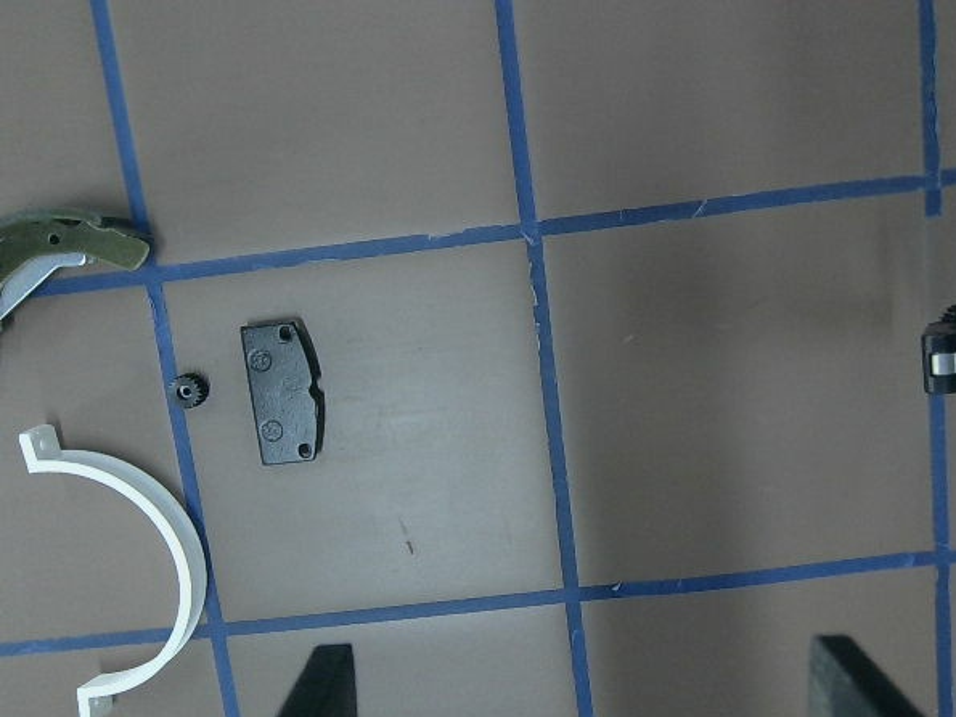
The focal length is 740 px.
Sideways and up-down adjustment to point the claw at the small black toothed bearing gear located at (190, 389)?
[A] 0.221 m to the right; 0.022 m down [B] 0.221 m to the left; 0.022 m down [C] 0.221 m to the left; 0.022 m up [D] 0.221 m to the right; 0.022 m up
[C] 0.221 m to the left; 0.022 m up

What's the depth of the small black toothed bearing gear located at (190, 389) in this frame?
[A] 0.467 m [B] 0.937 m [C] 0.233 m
[A] 0.467 m

